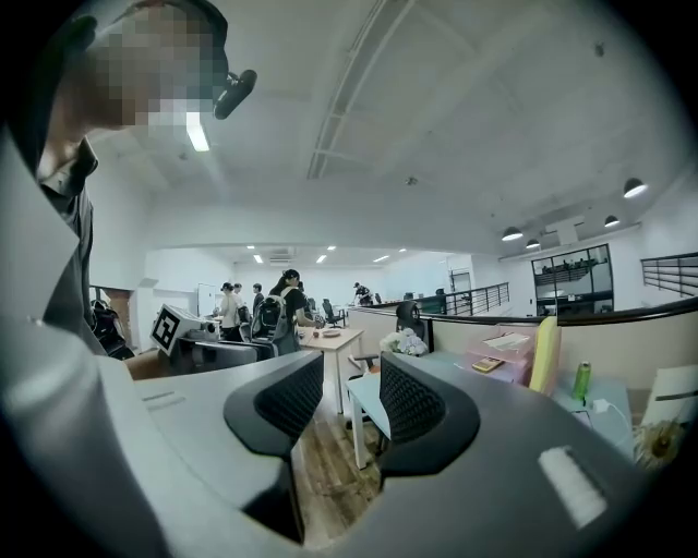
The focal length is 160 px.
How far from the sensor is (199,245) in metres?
2.055

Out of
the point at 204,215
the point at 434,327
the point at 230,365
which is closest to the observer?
the point at 230,365

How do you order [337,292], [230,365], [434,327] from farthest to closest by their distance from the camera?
1. [337,292]
2. [434,327]
3. [230,365]

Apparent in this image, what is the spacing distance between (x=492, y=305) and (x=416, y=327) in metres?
6.056

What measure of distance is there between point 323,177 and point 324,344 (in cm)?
291.5

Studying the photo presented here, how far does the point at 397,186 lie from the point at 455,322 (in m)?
3.360

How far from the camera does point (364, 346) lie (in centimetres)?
220.6

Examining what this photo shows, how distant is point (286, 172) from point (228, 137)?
1.148m

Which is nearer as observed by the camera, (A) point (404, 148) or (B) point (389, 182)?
(A) point (404, 148)

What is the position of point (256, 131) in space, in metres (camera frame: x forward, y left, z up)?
(1.639, 1.281, 1.916)

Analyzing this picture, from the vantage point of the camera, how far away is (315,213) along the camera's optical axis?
2.800m

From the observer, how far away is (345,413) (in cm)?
141.7

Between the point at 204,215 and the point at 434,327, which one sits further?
the point at 204,215

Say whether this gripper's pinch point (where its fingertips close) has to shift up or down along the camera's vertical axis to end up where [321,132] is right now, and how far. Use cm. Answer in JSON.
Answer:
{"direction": "up", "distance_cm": 194.0}

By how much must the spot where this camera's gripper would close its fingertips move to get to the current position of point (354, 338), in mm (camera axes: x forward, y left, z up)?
(1798, -56, -756)

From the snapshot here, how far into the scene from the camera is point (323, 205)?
9.391 feet

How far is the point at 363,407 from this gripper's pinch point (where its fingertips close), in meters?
0.755

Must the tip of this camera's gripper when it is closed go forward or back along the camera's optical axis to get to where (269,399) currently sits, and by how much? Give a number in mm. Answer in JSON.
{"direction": "back", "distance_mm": 52}

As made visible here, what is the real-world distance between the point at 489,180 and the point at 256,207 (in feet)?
15.802

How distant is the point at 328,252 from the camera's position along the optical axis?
530.1 cm

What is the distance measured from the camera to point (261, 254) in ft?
16.973

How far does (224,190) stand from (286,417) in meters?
3.426

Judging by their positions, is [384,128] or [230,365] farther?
[384,128]

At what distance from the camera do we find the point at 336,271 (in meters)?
5.823

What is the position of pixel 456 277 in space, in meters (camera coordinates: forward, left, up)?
(5.378, -3.839, -0.205)

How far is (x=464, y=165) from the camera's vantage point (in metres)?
2.499

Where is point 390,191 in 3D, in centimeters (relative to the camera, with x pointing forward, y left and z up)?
(337.9, -88.9, 179.0)
